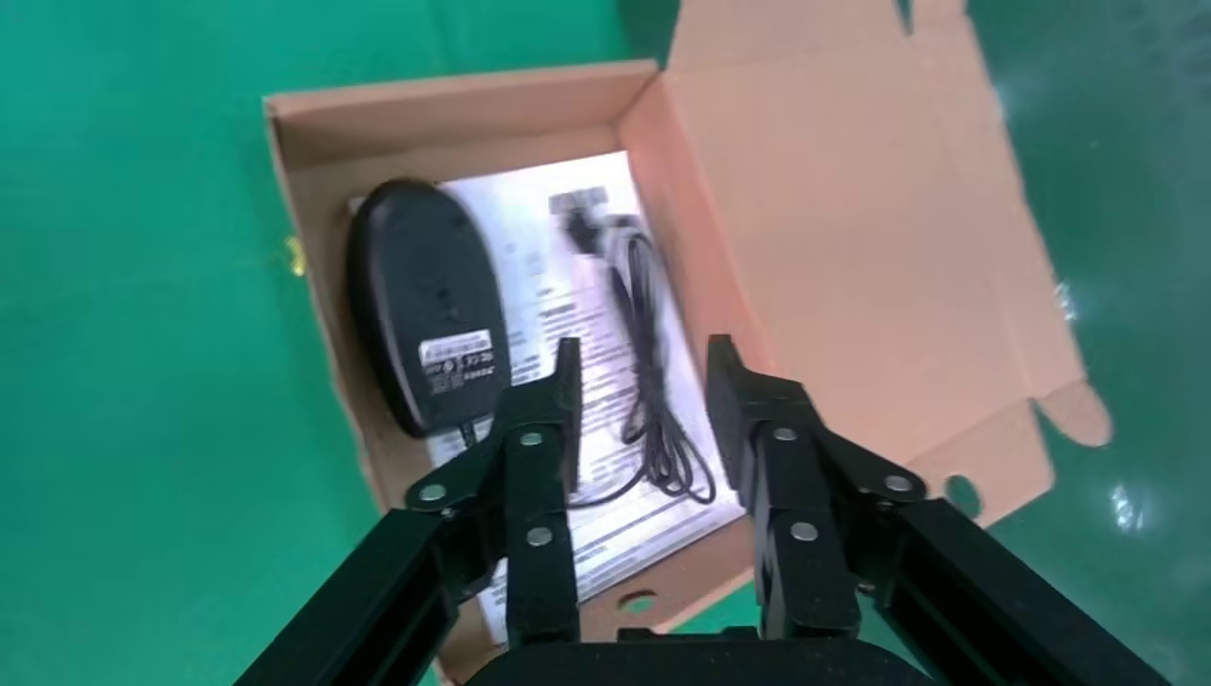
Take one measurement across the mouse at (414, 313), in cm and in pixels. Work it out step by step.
Physical size ~ 6.3 cm
Edges: (357, 332), (498, 288)
Apparent size = sqrt((498 - 357)**2 + (332 - 288)**2) = 148 px
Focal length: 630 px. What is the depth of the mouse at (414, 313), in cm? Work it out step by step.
Distance = focal length * physical size / apparent size = 630 * 6.3 / 148 = 26.8 cm
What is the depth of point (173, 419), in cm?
23.2
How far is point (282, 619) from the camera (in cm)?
23.7
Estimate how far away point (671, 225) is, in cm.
32.1
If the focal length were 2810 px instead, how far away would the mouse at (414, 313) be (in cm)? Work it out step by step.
Distance = focal length * physical size / apparent size = 2810 * 6.3 / 148 = 119.6 cm
